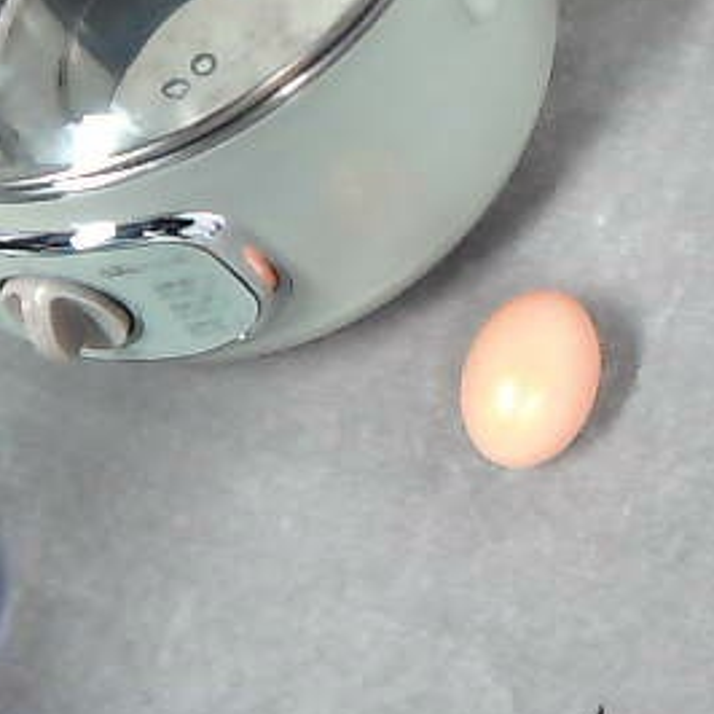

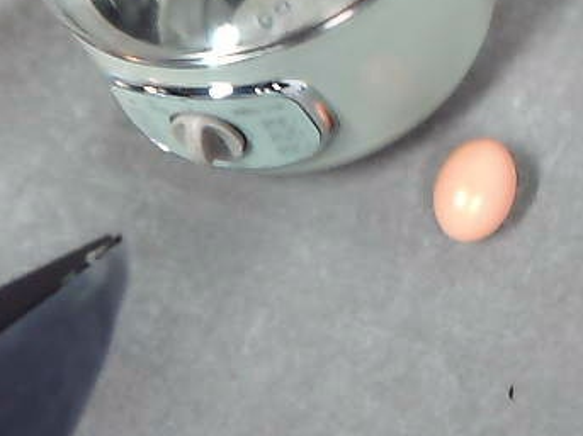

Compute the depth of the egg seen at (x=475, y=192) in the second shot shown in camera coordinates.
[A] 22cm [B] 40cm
B
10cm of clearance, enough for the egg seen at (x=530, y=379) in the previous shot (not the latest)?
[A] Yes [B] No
A
